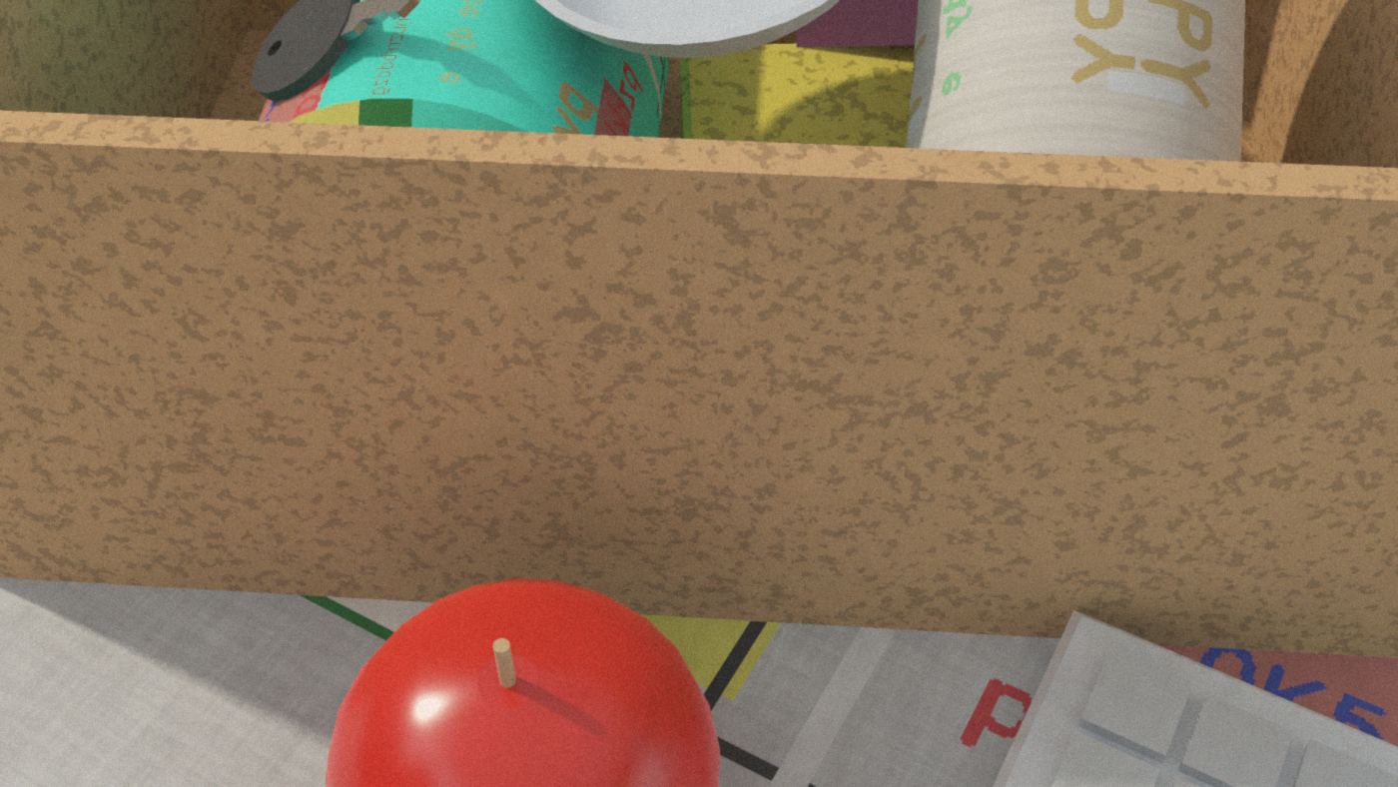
Q1. What's the camera's distance to the key seen at (x=316, y=41) in millimetres? Digits only.
A1. 300

Q2. Does the spot at pixel (x=686, y=331) or the spot at pixel (x=549, y=518) sit farther from the camera?
A2. spot at pixel (x=549, y=518)

Q3. How far is the spot at pixel (x=997, y=67) from me, looking through this camera in millimetres? Digits only.
A3. 287

Q4. Please tell me whether the spot at pixel (x=610, y=2) or the spot at pixel (x=210, y=338) is farther from the camera.
A4. spot at pixel (x=610, y=2)

Q5. Range to the spot at pixel (x=464, y=630) in millimetres? Digits only.
A5. 244

Q6. What's the depth to the spot at pixel (x=1154, y=222) in millimetres? Digits only.
A6. 227

